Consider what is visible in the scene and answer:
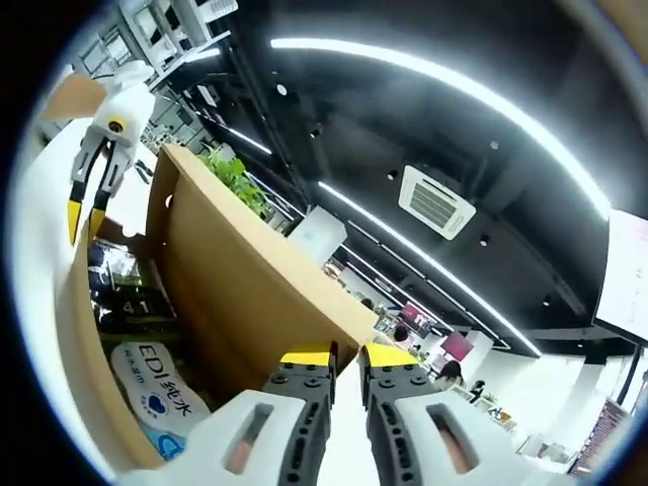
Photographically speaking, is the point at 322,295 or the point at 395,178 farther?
the point at 395,178

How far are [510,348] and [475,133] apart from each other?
16.490 feet

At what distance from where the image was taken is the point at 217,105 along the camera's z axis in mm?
3793

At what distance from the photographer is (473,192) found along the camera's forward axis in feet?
6.38

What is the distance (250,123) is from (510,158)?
15.083ft

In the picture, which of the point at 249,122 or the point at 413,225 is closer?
the point at 413,225

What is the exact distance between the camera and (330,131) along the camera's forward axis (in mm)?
2699

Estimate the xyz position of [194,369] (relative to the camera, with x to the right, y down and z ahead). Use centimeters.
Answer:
(-16.2, 13.5, 16.4)

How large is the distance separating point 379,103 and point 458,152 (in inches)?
37.79

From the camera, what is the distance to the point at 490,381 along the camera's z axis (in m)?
3.23

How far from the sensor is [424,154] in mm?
2034

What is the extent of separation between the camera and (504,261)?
227.0 cm

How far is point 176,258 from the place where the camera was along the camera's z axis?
8.59 inches

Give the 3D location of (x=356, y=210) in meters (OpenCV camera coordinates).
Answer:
(0.293, -0.701, 3.993)

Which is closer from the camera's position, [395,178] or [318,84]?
[318,84]

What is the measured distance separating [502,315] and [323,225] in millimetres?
4406

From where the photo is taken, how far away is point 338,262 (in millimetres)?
4978
